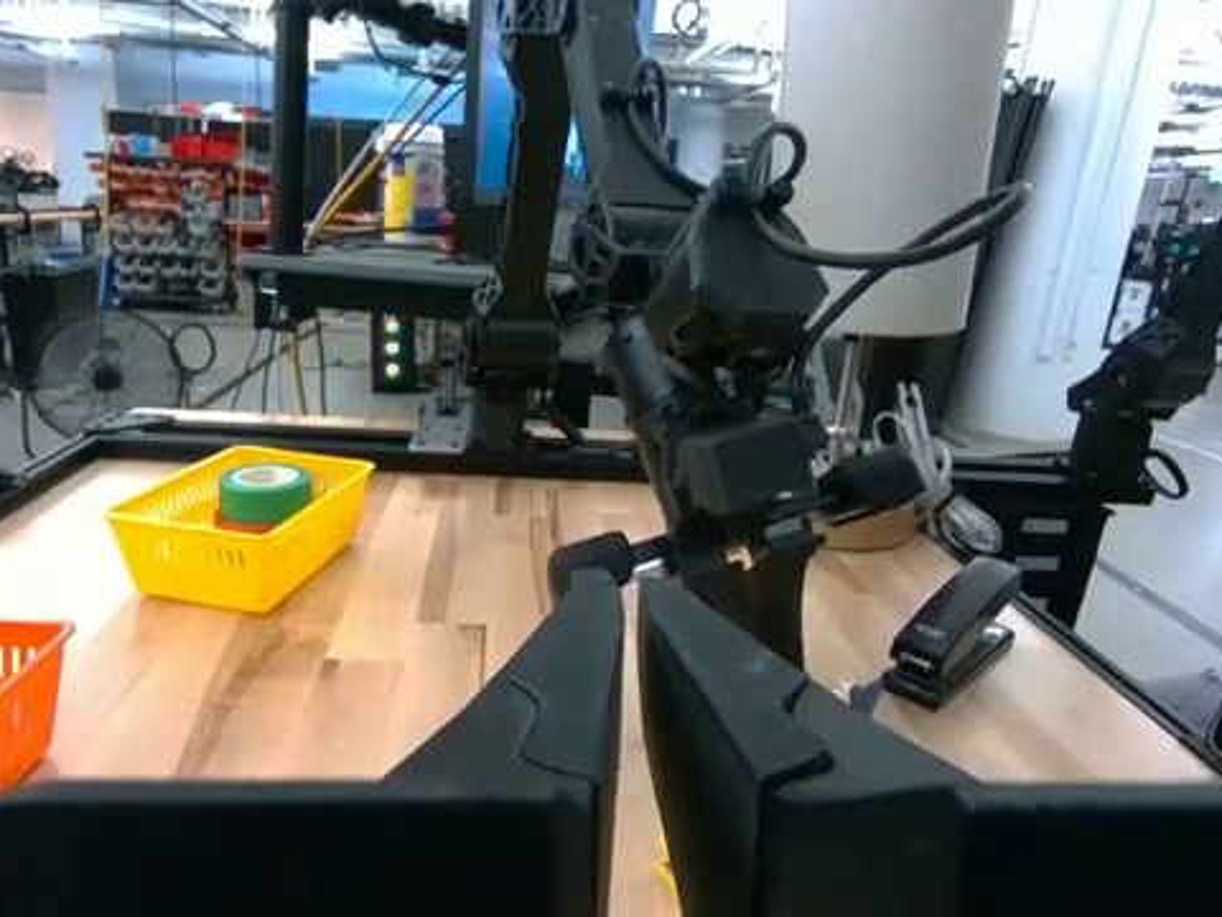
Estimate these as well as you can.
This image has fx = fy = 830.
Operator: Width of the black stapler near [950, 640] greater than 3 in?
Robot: no
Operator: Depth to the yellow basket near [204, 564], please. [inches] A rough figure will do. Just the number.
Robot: 19
